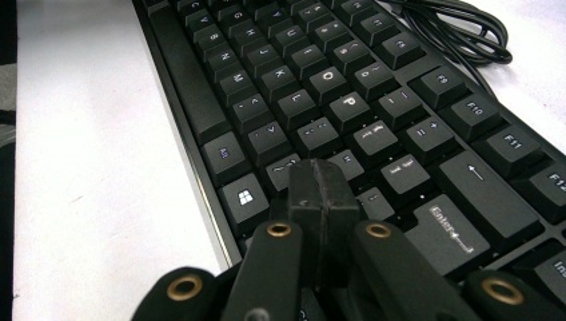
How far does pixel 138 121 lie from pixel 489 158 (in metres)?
0.174

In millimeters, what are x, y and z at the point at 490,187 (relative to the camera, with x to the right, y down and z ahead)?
(73, 10, 101)

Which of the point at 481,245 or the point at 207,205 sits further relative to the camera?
the point at 207,205

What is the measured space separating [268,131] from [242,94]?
1.12 inches

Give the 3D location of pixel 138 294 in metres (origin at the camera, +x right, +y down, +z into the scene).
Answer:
(-0.060, 0.055, 0.119)

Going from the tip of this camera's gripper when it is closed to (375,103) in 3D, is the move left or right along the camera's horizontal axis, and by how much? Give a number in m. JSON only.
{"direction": "right", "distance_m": 0.032}

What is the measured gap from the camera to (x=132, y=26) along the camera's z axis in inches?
8.40

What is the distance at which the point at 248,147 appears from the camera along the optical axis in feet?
0.427

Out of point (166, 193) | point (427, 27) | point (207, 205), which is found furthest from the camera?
point (427, 27)

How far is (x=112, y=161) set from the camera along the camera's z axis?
0.509ft

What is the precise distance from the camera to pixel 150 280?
0.399 feet

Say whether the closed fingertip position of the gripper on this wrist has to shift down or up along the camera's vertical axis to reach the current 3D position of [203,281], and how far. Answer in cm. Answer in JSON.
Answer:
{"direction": "down", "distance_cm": 1.7}

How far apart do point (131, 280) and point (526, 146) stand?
16.5 cm

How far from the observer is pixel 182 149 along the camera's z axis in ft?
0.503

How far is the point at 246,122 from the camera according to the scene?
0.433 feet

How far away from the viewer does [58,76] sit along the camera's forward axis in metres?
0.195

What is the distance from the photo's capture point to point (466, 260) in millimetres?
92

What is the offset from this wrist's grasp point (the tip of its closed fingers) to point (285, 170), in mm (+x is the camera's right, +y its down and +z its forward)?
(-8, -3, 5)

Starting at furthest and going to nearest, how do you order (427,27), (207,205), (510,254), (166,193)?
(427,27) → (166,193) → (207,205) → (510,254)

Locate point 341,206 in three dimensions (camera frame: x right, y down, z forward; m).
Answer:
(0.014, 0.011, 0.069)

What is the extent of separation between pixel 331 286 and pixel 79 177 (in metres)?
0.145

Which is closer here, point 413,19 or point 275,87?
point 275,87

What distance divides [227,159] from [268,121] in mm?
27

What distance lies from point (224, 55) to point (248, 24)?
0.089ft

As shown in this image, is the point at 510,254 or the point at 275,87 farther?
the point at 275,87

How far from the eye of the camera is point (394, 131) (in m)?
0.122

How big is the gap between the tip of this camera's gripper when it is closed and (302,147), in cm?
1.7
